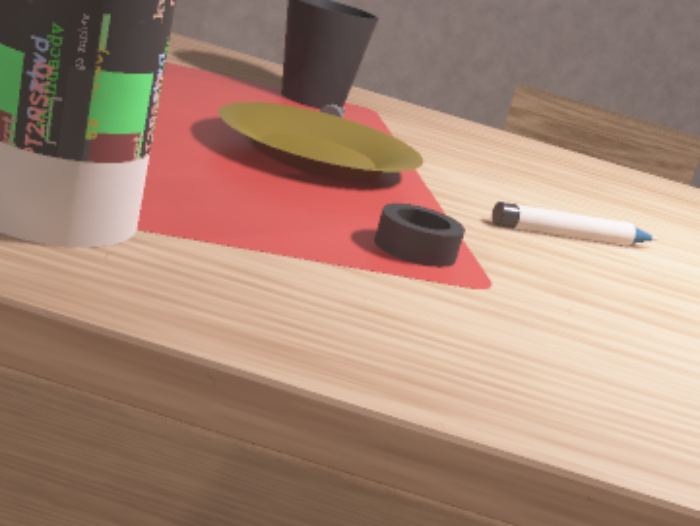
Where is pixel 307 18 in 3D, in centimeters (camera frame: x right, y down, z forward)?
(-3.4, -20.2, 81.5)

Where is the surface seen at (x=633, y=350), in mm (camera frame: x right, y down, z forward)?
(146, 45, 490)

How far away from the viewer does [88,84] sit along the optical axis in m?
0.42

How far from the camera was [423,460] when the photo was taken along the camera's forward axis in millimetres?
366

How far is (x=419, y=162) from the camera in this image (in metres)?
0.68

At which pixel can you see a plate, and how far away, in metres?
(320,140), 0.725 metres

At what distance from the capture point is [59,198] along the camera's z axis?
432 mm

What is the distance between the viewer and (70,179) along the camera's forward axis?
43.0 centimetres

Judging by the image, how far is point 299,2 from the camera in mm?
816

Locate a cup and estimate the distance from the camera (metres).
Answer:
(322, 49), 0.821 metres

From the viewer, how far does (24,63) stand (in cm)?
41.2

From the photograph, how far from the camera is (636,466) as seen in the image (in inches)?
14.68
